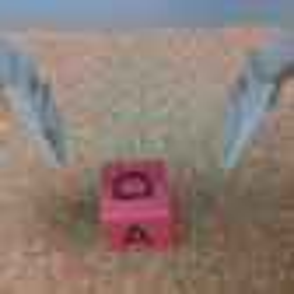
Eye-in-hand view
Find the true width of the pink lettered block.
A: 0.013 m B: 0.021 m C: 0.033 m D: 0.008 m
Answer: C
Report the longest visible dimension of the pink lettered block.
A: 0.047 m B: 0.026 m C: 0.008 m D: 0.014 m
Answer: A
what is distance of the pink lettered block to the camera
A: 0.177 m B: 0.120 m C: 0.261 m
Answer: A
